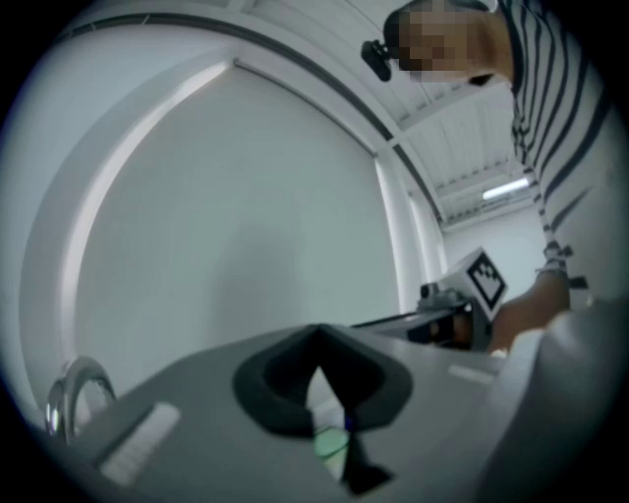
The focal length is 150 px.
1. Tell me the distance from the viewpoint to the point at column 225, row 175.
0.401 meters
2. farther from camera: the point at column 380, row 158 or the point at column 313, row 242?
The point at column 380, row 158
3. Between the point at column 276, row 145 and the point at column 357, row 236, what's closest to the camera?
The point at column 276, row 145
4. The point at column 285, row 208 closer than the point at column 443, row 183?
Yes
